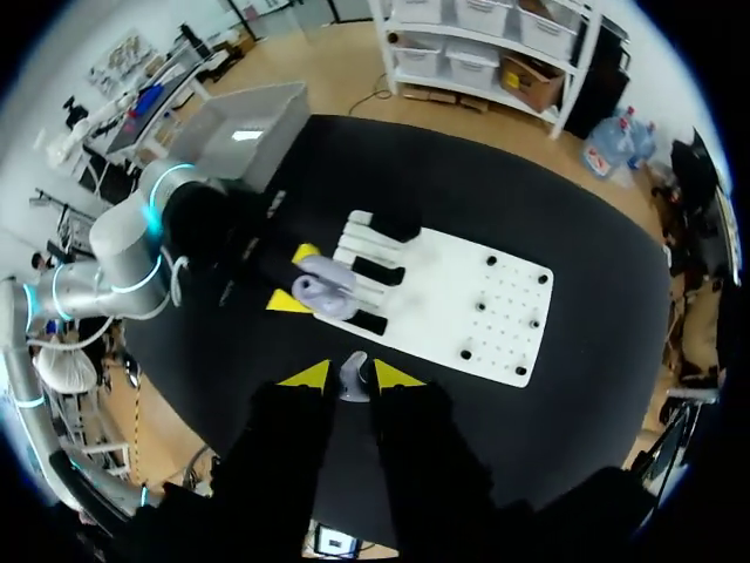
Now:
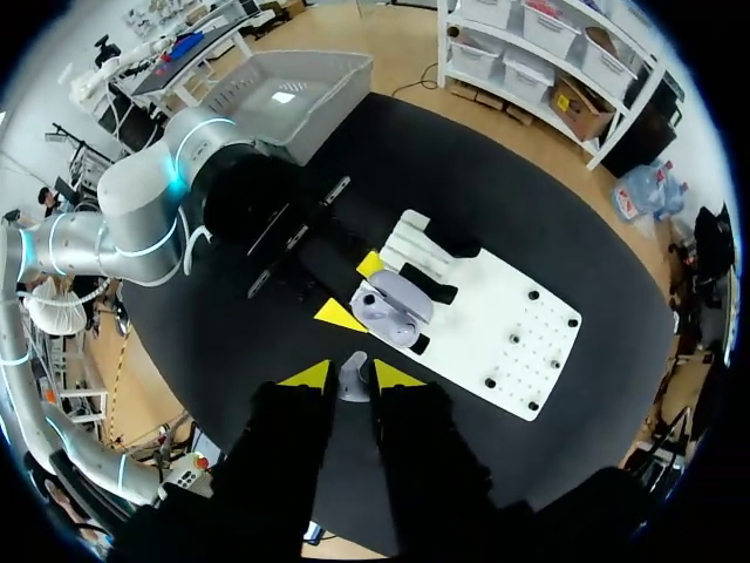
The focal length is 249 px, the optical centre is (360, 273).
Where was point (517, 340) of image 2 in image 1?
[484, 307]
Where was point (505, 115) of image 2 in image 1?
[460, 107]
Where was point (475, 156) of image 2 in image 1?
[412, 149]
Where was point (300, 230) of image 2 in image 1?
[251, 242]
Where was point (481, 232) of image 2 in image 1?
[429, 215]
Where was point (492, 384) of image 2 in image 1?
[468, 354]
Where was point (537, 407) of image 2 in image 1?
[525, 371]
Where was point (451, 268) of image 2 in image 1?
[403, 253]
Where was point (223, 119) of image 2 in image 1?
[186, 164]
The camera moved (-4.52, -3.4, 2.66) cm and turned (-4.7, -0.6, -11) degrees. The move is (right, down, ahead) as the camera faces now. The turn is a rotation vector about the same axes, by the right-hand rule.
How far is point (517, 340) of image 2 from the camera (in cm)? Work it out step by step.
Same point in image 1: (484, 307)
Lens distortion: too large to triangulate
Depth by eye: about 24.5 cm
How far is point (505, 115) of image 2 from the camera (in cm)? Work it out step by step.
Same point in image 1: (460, 107)
Lens distortion: too large to triangulate
Depth by eye: about 112.9 cm
